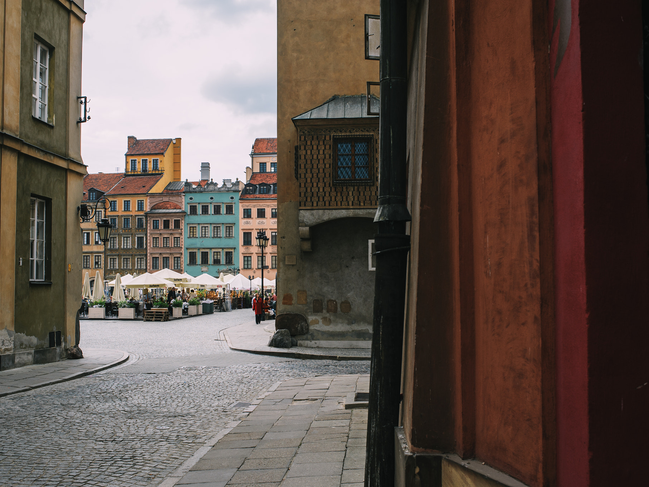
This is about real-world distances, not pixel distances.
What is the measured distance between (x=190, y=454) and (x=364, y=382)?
15.3 feet

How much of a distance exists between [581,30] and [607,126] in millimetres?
391

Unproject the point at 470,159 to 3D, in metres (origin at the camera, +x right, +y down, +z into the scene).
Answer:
(0.86, -0.50, 3.64)

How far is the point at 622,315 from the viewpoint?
2315 millimetres

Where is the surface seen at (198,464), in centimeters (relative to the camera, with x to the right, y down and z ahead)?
(-118, 207, 571)

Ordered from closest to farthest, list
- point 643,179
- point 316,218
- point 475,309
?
point 643,179
point 475,309
point 316,218

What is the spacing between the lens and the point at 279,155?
19.1 meters

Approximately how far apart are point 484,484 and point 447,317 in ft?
3.16

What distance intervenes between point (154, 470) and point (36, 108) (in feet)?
37.8

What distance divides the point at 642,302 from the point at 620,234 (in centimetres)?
27

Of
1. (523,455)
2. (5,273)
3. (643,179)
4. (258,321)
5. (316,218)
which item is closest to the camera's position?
(643,179)

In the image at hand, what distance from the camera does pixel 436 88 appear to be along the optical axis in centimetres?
375

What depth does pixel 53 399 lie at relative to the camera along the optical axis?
379 inches

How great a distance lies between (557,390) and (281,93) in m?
17.4

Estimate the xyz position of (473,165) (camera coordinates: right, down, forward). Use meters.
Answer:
(0.87, -0.46, 3.60)

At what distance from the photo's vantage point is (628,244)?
2.33 metres

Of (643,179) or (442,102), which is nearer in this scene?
(643,179)

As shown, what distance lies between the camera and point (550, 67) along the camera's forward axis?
2.79 metres

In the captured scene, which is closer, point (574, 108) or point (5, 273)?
point (574, 108)

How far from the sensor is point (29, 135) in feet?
45.6

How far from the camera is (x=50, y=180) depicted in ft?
48.1

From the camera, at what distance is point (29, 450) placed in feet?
20.9
